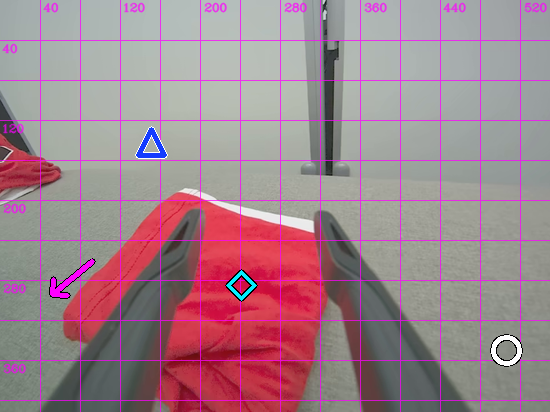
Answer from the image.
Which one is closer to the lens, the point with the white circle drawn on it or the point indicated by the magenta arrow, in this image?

the point with the white circle drawn on it

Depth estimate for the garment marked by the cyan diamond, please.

roughly 0.19m

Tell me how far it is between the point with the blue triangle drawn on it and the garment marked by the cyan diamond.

roughly 0.73m

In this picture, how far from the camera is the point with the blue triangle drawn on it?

roughly 0.79m

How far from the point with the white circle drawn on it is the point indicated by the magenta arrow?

roughly 0.35m

